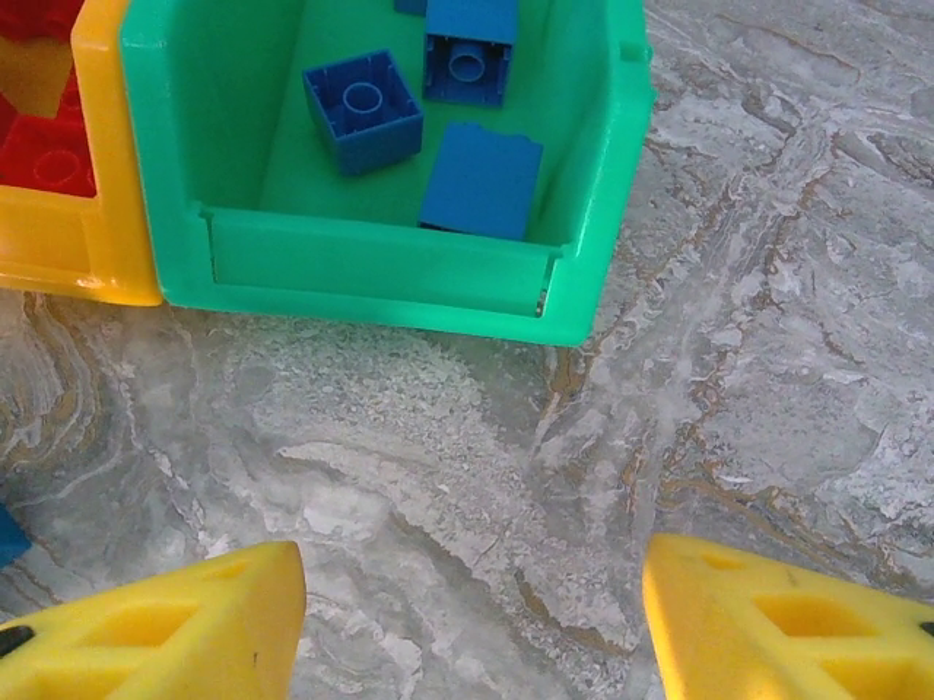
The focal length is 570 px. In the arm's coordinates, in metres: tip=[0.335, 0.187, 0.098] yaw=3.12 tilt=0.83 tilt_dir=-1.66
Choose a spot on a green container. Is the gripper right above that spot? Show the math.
Green container: at (260, 232)
Going straight down, the gripper lands at: (456, 574)
Gap right in the image ~ -0.052 m
Gap up in the image ~ 0.083 m
Image right, in the arm's axes = (cos(yaw), sin(yaw)) = (cos(3.12), sin(3.12)) = (-1.000, 0.022)
Image up, in the arm's axes = (-sin(yaw), cos(yaw)) = (-0.022, -1.000)
Move = gap right * image right + gap up * image up = -0.052 * (-1.000, 0.022) + 0.083 * (-0.022, -1.000) = (0.050, -0.084) m
Goal = tip + move = (0.335, 0.187) + (0.050, -0.084) = (0.385, 0.103) m
Distance to move = sqrt(0.050**2 + (-0.084)**2) = 0.098 m
Lined up (within 0.02 m)? 0.098 >= 0.02, so no
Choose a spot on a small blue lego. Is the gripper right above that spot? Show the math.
Small blue lego: at (472, 35)
Going straight down, the gripper lands at: (456, 574)
Gap right in the image ~ 0.005 m
Gap up in the image ~ 0.170 m
Image right, in the arm's axes = (cos(yaw), sin(yaw)) = (cos(3.12), sin(3.12)) = (-1.000, 0.022)
Image up, in the arm's axes = (-sin(yaw), cos(yaw)) = (-0.022, -1.000)
Move = gap right * image right + gap up * image up = 0.005 * (-1.000, 0.022) + 0.170 * (-0.022, -1.000) = (-0.009, -0.170) m
Goal = tip + move = (0.335, 0.187) + (-0.009, -0.170) = (0.326, 0.017) m
Distance to move = sqrt((-0.009)**2 + (-0.170)**2) = 0.170 m
Lined up (within 0.02 m)? 0.170 >= 0.02, so no
